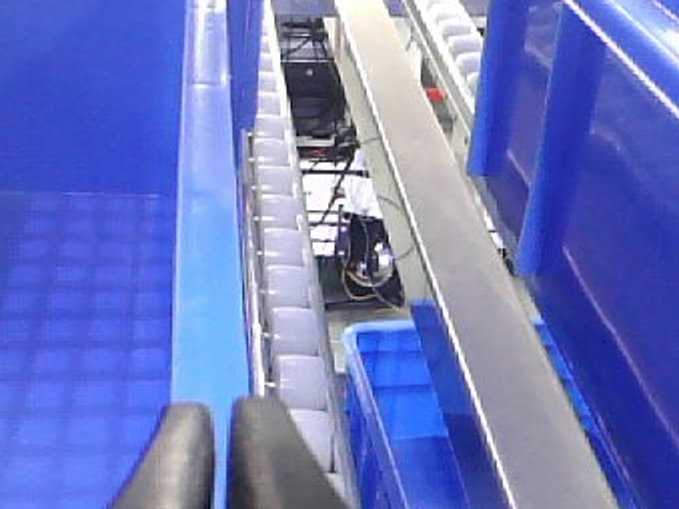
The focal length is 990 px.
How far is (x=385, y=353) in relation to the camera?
42.38 inches

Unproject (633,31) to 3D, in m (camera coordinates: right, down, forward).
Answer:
(0.098, -0.075, 0.345)

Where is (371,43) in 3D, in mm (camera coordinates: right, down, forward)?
(23, -155, 729)

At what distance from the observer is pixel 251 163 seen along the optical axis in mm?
637

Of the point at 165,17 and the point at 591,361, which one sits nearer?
the point at 591,361

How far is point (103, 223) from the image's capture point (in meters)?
0.528

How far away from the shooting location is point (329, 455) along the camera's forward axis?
1.358 ft

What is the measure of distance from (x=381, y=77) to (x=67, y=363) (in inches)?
13.08

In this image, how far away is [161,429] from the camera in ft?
0.345

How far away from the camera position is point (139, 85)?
0.515 meters

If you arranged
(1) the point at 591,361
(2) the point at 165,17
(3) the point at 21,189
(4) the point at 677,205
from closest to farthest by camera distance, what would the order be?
(4) the point at 677,205, (1) the point at 591,361, (2) the point at 165,17, (3) the point at 21,189

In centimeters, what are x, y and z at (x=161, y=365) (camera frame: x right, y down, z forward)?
(-8.1, 5.1, 44.4)

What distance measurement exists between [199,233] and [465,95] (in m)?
0.543

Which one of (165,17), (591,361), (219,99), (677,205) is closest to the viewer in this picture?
(219,99)

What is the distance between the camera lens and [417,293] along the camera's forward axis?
48.3cm

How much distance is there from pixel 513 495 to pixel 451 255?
0.504ft

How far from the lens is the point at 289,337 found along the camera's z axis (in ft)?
1.565

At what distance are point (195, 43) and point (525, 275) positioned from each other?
9.36 inches

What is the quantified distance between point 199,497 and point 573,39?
14.89 inches

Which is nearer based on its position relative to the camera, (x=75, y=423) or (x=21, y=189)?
(x=75, y=423)

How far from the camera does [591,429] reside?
440mm

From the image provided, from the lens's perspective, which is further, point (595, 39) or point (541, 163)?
point (541, 163)

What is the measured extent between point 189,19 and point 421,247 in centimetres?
17.9
